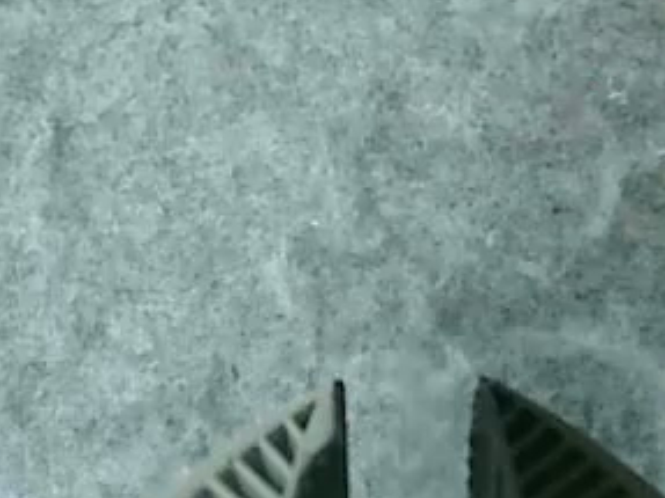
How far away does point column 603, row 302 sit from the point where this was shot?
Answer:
Roughly 16.2 cm.
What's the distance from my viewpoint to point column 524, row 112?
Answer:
I'd estimate 17.0 cm.
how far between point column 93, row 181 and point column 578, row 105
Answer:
I get 8.3 cm.
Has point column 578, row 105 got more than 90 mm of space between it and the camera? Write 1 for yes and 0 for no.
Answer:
1
